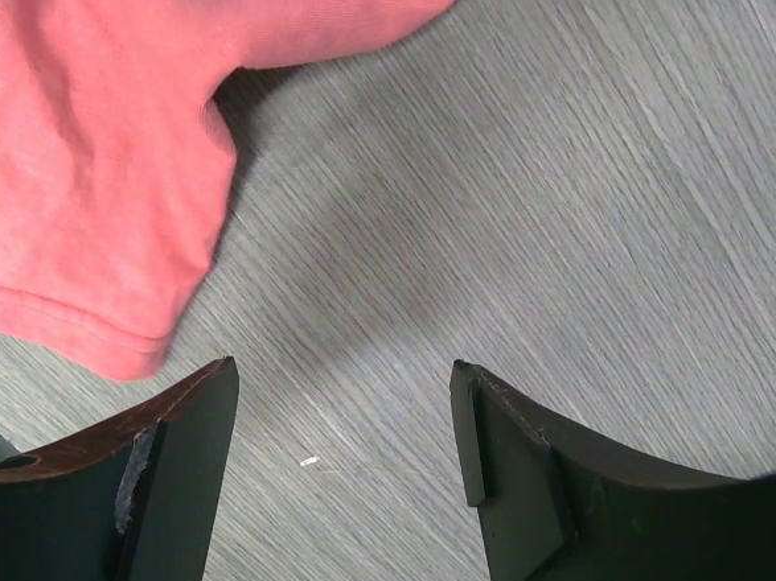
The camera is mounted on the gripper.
Check whether the cloth at pixel (83, 157) sits less than 0.08 m away from the jaw tips.
A. No
B. Yes

A. No

